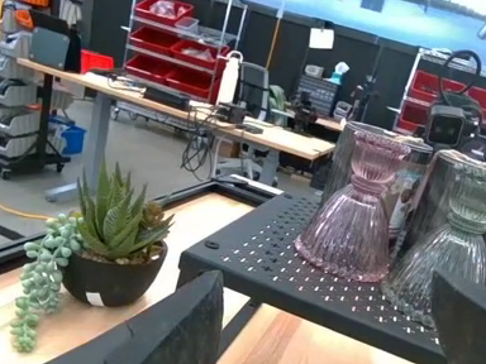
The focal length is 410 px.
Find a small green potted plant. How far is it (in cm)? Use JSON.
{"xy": [98, 254], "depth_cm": 36.4}
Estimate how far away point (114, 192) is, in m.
0.351
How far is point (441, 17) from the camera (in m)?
3.878
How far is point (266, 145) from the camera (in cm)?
226.6
